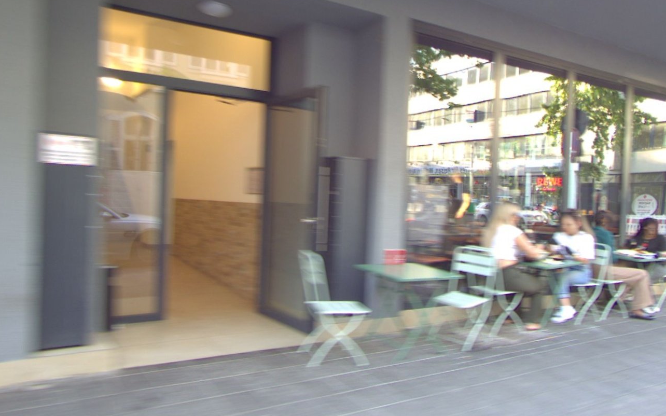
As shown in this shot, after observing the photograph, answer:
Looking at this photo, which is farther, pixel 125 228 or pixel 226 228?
pixel 125 228

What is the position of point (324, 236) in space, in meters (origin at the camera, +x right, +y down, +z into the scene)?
(-0.09, 0.27, 5.19)

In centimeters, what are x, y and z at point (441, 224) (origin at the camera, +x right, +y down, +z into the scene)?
(130, 20, 624)

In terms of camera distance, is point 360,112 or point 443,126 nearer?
point 360,112

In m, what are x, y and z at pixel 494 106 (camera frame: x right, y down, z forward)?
(1.87, -1.13, 6.06)

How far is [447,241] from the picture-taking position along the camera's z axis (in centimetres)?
613

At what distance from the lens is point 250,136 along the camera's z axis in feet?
20.7

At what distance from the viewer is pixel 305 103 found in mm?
5240

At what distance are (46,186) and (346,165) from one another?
269 cm

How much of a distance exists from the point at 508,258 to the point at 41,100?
4779 millimetres

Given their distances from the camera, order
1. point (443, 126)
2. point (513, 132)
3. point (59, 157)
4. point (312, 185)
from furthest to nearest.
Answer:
point (443, 126)
point (513, 132)
point (312, 185)
point (59, 157)

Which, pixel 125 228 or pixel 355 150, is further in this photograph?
pixel 125 228

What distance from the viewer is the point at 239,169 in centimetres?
657

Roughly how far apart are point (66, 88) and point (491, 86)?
4.56 m

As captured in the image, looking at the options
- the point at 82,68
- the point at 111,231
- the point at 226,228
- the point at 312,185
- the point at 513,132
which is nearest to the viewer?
the point at 82,68

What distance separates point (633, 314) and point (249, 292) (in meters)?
4.77

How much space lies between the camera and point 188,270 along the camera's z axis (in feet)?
26.6

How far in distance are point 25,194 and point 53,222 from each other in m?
0.31

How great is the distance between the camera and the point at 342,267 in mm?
5086

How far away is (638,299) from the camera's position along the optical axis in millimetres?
6554

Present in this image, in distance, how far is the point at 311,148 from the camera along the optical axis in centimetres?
489

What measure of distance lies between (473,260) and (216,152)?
396cm

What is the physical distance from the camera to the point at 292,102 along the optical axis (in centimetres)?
553
